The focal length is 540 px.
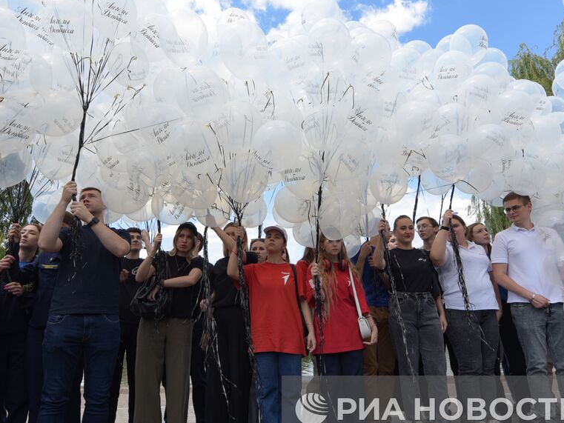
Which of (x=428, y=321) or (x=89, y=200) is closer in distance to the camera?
(x=89, y=200)

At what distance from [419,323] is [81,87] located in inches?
117

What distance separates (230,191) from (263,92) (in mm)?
775

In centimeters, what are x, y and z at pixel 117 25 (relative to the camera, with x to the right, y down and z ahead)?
(-104, -118, 336)

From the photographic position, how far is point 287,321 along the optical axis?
148 inches

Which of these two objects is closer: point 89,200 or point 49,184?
point 89,200

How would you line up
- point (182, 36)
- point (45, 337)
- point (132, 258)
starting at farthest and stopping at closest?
point (132, 258) > point (182, 36) > point (45, 337)

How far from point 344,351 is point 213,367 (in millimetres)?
965

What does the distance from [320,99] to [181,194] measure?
1199 mm

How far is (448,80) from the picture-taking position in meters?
4.30

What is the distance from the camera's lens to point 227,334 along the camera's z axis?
157 inches

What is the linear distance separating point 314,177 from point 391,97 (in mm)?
914

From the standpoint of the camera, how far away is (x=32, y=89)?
10.7ft

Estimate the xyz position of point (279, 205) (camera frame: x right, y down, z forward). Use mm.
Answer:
(-18, -50, 4255)

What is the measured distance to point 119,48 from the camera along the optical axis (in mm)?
3421

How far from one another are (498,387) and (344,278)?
178cm

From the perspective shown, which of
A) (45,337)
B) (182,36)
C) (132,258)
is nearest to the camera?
(45,337)

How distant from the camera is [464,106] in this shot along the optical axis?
412cm

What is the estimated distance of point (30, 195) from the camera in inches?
169

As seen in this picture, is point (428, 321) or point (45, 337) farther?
point (428, 321)

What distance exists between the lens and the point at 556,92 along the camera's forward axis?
5103mm

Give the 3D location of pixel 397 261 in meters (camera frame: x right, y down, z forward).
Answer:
(0.93, 0.40, 4.32)

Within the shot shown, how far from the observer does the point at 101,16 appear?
3315 millimetres
